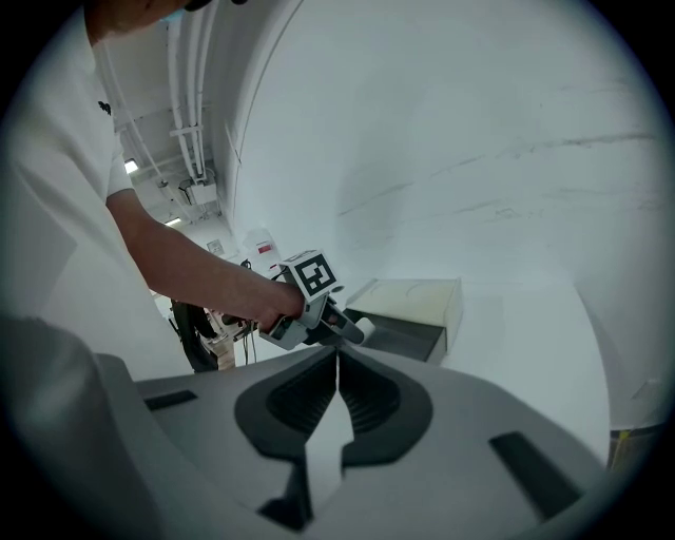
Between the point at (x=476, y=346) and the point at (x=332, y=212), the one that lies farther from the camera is the point at (x=332, y=212).
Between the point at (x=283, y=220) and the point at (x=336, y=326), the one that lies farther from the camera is the point at (x=283, y=220).
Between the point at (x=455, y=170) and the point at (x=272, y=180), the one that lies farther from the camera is the point at (x=272, y=180).
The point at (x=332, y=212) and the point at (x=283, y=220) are 511 mm apart.
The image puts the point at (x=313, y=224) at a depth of 764 mm.
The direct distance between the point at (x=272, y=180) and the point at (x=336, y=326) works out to 981 mm.
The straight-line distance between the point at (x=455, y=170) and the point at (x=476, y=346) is 364 mm.
